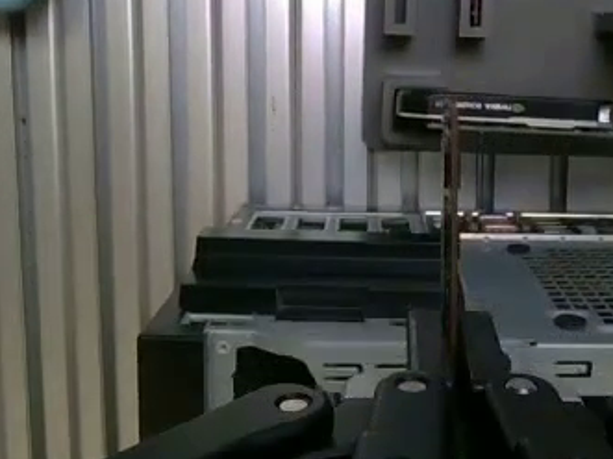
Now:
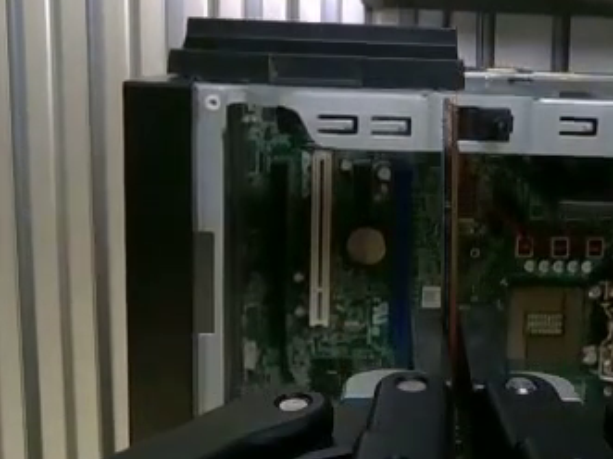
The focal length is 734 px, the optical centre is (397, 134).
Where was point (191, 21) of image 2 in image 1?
[201, 240]
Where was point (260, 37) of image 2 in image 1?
[267, 256]
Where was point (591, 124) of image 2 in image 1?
[586, 367]
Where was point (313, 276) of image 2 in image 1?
hidden
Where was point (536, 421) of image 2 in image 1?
on the gripper
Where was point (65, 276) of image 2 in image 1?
[75, 407]
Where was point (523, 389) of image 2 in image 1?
on the gripper
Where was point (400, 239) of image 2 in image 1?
hidden
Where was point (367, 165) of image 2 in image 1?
hidden
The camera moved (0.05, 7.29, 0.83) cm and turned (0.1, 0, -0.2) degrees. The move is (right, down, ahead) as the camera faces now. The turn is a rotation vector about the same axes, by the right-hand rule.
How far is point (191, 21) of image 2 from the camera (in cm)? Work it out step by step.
In image 1: (201, 240)
Lens distortion: small
Corrected for the turn = (201, 240) rotated by (-0.1, 0, 0.2) degrees = (201, 241)
Shift in y = 241 - 21 = 220 px
Pixels from centre = 241 - 134 = 107 px
Depth = (focal length * move down - pixels from centre * move ahead) / shift = (734 * 7.29 - 107 * 0.83) / 220 = (5350.86 - 88.81) / 220 = 5262.05 / 220 = 23.9 cm
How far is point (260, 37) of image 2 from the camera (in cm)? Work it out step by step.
In image 1: (267, 256)
Lens distortion: small
Corrected for the turn = (267, 256) rotated by (-0.1, 0, 0.2) degrees = (267, 257)
Shift in y = 257 - 37 = 220 px
Pixels from centre = 257 - 134 = 123 px
Depth = (focal length * move down - pixels from centre * move ahead) / shift = (734 * 7.29 - 123 * 0.83) / 220 = (5350.86 - 102.09) / 220 = 5248.77 / 220 = 23.9 cm
